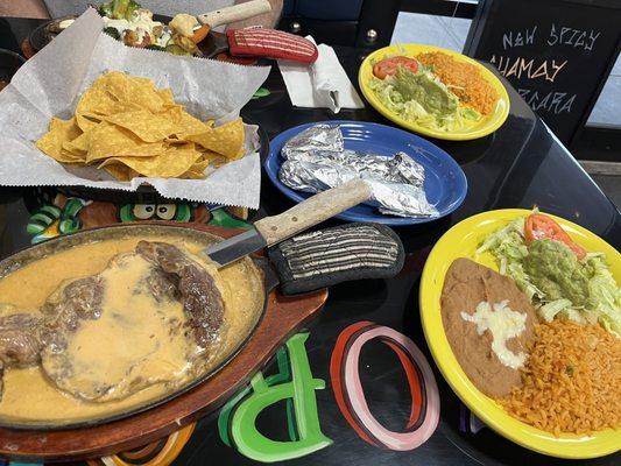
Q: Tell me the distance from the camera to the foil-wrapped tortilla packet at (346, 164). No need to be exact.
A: The depth of the foil-wrapped tortilla packet at (346, 164) is 34 inches.
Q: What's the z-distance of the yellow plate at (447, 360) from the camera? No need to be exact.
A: The estimated depth of the yellow plate at (447, 360) from the camera is 27 inches.
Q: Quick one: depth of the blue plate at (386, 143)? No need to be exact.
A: In this image, the depth of the blue plate at (386, 143) is roughly 38 inches.
